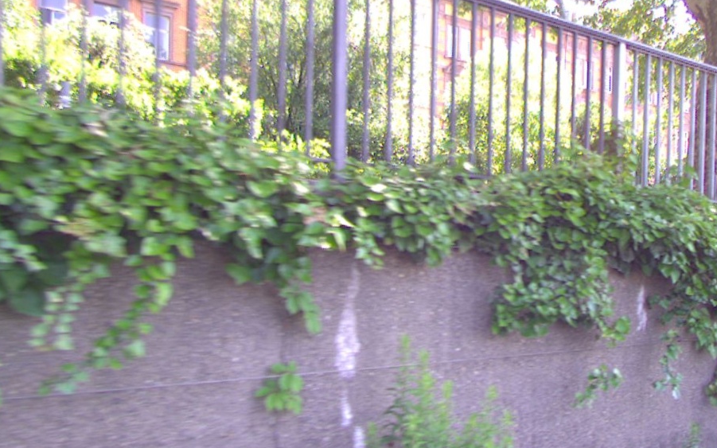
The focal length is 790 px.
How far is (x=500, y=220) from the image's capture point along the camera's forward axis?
11.9 ft

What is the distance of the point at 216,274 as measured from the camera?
307cm

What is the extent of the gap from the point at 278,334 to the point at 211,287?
34 centimetres

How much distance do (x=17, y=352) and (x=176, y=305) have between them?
1.91ft

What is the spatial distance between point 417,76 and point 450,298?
3.34 feet

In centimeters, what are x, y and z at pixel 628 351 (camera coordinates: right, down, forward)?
(159, 72, 448)

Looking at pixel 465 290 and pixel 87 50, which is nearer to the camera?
pixel 87 50

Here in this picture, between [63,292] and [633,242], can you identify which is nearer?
[63,292]

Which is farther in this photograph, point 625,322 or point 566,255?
point 625,322

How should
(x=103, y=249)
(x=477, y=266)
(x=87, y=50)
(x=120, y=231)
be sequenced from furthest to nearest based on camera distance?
1. (x=477, y=266)
2. (x=87, y=50)
3. (x=120, y=231)
4. (x=103, y=249)

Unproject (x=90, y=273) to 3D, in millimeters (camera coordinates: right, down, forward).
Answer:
(-829, 153, 2591)

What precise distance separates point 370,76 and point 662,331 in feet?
7.92

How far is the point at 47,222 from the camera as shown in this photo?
2.64 meters

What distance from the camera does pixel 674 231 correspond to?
13.7 ft

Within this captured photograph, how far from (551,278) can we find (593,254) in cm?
29

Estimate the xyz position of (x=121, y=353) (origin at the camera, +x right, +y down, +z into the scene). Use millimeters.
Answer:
(-819, 439, 2866)

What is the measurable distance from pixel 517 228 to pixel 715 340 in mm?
1597

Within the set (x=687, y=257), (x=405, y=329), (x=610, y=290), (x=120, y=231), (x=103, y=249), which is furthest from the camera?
(x=687, y=257)

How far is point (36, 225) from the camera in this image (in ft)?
8.10

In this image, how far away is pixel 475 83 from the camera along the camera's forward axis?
13.1 ft

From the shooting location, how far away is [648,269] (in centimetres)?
444

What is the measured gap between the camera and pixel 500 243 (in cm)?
377

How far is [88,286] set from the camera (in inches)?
111
